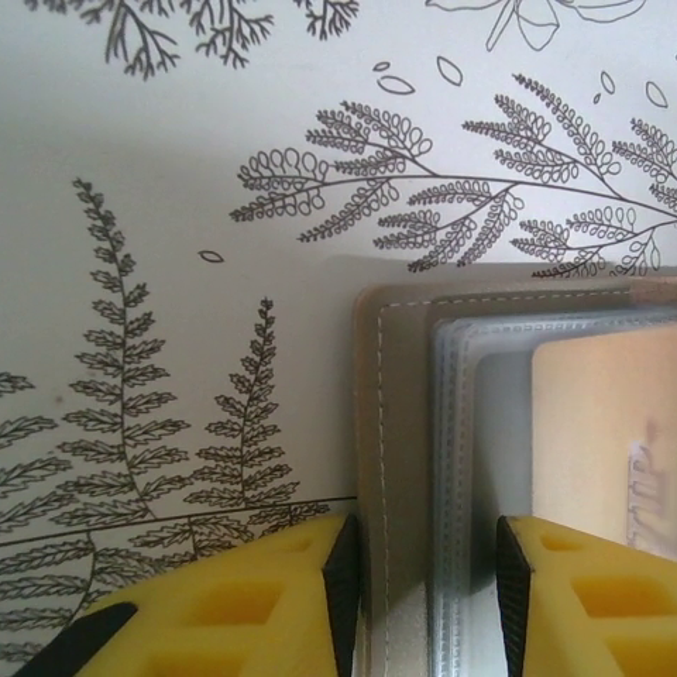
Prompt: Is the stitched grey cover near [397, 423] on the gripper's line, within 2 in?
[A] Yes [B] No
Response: [A] Yes

